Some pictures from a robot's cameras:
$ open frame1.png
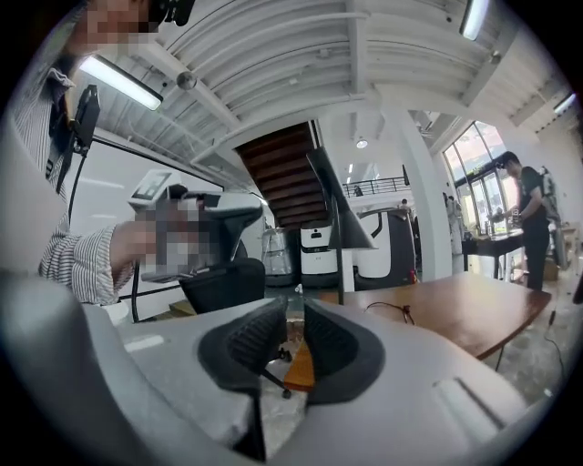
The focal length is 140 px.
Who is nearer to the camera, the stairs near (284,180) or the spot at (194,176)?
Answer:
The spot at (194,176).
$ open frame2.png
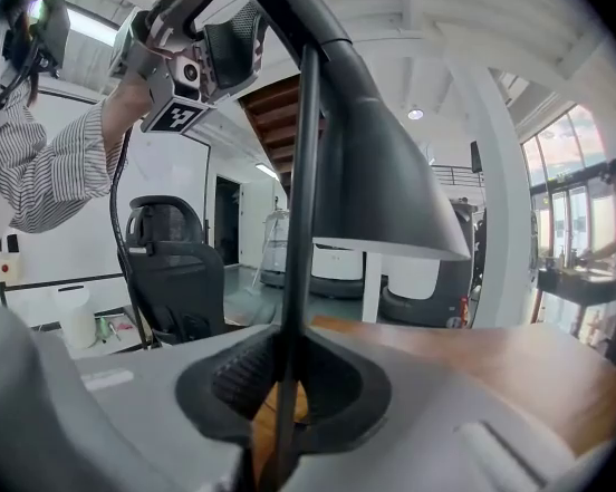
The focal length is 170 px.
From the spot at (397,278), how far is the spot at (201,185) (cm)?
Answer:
Roughly 174 cm.
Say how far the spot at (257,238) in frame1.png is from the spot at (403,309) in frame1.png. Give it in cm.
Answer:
Roughly 352 cm.
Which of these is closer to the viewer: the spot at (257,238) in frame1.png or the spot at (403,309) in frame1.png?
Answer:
The spot at (403,309) in frame1.png.
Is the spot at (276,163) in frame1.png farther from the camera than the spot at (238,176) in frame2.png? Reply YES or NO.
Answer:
NO.
